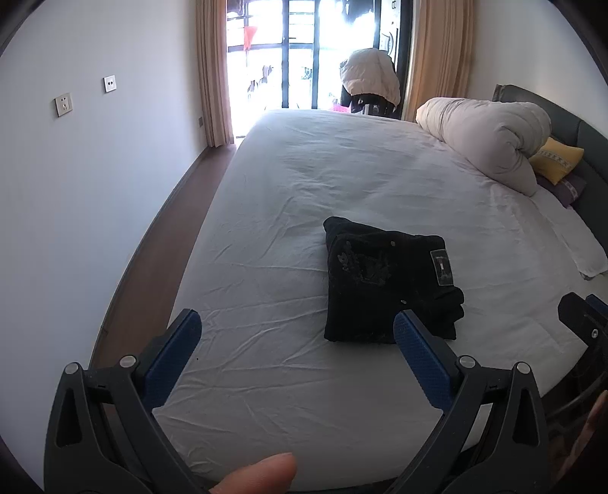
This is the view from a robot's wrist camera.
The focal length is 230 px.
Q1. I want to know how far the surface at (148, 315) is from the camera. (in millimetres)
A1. 1005 millimetres

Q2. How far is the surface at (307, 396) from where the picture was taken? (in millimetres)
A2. 279 millimetres

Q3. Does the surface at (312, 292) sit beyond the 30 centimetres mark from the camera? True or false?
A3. true

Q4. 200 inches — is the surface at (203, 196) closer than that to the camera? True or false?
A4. true

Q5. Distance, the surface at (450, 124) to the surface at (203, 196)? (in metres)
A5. 1.882 metres

